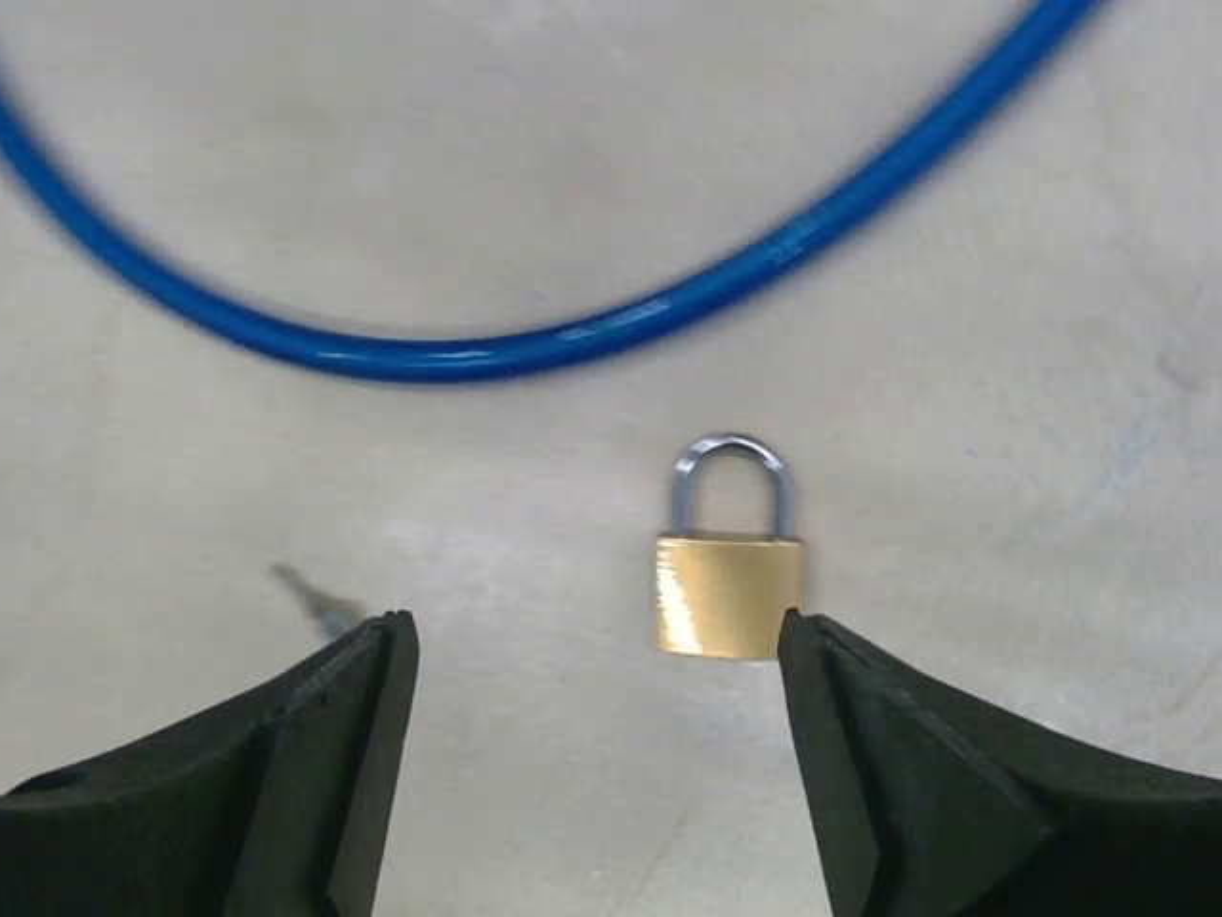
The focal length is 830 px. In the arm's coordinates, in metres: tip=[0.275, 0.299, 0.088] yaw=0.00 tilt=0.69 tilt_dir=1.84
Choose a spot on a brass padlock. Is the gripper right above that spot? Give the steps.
Brass padlock: pixel (728, 574)
Spot straight below the gripper: (662, 523)
Error right in the picture ≈ 0.019 m
Error up in the picture ≈ -0.011 m
Picture right, in the arm's axes = (cos(yaw), sin(yaw)) = (cos(0.00), sin(0.00)) = (1.000, 0.000)
Picture up, in the arm's axes = (-sin(yaw), cos(yaw)) = (0.000, 1.000)
Move = error right * picture right + error up * picture up = 0.019 * (1.000, 0.000) + (-0.011) * (0.000, 1.000) = (0.019, -0.011) m
Goal = tip + move = (0.275, 0.299) + (0.019, -0.011) = (0.294, 0.288) m
Distance to move = sqrt(0.019^2 + (-0.011)^2) = 0.022 m
Lined up (within 0.02 m)? 0.022 >= 0.02, so no
